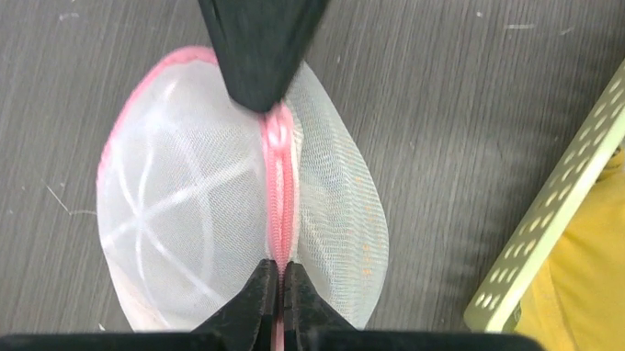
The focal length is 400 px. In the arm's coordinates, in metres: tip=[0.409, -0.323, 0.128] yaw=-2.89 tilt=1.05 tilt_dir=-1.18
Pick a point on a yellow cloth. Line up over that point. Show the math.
Yellow cloth: at (598, 302)
Going straight down, the gripper lands at: (321, 277)
Gap right in the image ≈ 0.138 m
Gap up in the image ≈ -0.014 m
Image right, in the arm's axes = (cos(yaw), sin(yaw)) = (cos(-2.89), sin(-2.89)) = (-0.969, -0.249)
Image up, in the arm's axes = (-sin(yaw), cos(yaw)) = (0.249, -0.969)
Move = gap right × image right + gap up × image up = 0.138 × (-0.969, -0.249) + (-0.014) × (0.249, -0.969) = (-0.137, -0.021) m
New position = tip + move = (0.409, -0.323) + (-0.137, -0.021) = (0.272, -0.344) m
Length of the move = √((-0.137)² + (-0.021)²) = 0.139 m
Lined up already (within 0.02 m)? 0.139 ≥ 0.02, so no
